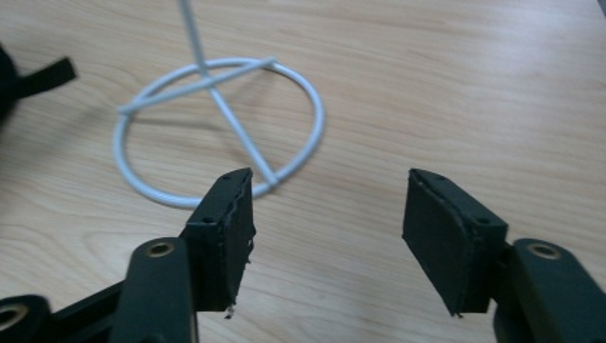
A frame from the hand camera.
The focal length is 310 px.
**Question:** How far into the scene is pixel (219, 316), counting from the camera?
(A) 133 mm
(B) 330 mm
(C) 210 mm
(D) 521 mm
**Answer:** (A) 133 mm

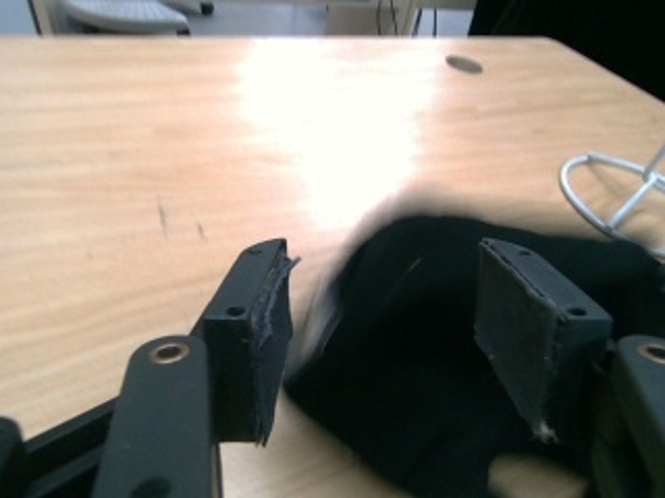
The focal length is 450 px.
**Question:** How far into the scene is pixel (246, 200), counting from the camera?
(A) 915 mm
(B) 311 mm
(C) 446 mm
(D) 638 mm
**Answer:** (B) 311 mm

